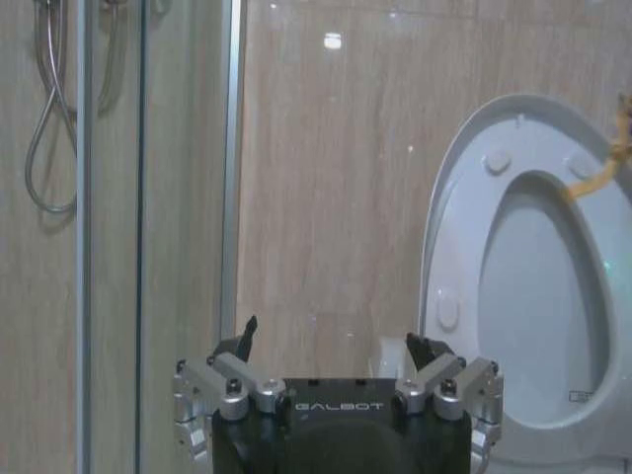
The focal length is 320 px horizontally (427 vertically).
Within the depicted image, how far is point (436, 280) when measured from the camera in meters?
0.51

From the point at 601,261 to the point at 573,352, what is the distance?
0.13 metres

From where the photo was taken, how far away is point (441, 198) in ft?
1.85

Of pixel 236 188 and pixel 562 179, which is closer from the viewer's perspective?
pixel 562 179

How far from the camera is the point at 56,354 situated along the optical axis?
881 mm

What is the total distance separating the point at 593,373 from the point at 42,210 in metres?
1.29

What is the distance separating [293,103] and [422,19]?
369 mm

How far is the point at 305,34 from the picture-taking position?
0.83m

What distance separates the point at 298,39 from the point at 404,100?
11.76 inches

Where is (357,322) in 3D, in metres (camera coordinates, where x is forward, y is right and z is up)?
(0.821, 0.102, -0.152)

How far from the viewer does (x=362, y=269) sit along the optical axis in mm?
821

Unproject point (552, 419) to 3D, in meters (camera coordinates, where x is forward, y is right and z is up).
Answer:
(0.528, 0.391, -0.220)

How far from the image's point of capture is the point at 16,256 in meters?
0.88

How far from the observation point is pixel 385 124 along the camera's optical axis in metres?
0.82

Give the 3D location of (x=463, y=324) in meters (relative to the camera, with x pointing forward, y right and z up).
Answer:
(0.501, 0.229, -0.096)

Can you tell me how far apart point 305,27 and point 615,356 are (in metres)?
0.81

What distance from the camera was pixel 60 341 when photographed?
88.1 centimetres

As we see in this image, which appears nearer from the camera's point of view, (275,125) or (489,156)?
(489,156)

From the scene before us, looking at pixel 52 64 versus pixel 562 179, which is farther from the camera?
pixel 52 64

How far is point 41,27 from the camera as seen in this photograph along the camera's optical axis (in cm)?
80.6

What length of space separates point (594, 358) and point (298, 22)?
834mm
